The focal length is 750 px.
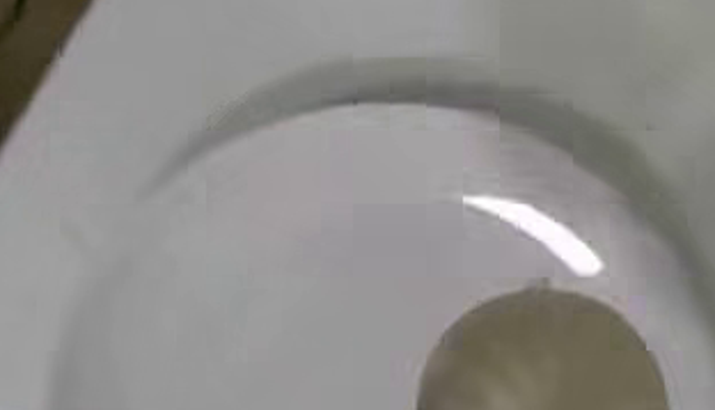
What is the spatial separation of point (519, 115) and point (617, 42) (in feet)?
0.192

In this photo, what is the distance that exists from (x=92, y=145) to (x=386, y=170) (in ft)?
0.451

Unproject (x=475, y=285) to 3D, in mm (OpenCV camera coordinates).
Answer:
(57, 38, 355)

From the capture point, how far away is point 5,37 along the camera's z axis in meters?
1.144

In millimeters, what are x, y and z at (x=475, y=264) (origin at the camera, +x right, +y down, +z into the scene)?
(56, 28, 354)

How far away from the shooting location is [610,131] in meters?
0.349

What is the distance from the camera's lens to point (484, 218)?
34.8 cm

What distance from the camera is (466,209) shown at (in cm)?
34.8

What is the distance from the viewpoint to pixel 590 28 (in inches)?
13.70

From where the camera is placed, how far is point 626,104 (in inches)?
13.68

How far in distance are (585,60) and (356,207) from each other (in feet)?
0.422

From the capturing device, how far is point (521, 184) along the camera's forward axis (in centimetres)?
33.8

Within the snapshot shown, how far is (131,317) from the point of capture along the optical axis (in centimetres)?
36.7

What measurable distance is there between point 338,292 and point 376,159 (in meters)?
0.067

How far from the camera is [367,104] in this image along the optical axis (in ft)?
1.197

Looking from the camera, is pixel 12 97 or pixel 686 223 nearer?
pixel 686 223

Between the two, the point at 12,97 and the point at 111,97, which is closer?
the point at 111,97

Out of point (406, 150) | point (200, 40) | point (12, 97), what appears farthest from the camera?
point (12, 97)

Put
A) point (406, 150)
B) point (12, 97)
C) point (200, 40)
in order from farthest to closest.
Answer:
1. point (12, 97)
2. point (200, 40)
3. point (406, 150)

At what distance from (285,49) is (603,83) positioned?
150mm

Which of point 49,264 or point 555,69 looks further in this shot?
point 49,264

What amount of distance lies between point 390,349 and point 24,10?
95.6 centimetres

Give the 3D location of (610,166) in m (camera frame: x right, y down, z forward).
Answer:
(0.122, -0.019, 0.350)
